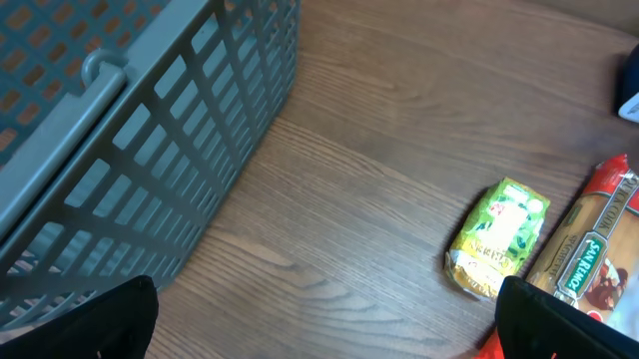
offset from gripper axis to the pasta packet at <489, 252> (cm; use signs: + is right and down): 18.1, 14.9
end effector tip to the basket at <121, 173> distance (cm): 15.3
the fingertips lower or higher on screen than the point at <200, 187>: lower
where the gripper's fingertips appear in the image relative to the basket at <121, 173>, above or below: below
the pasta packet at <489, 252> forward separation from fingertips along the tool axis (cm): 20.5
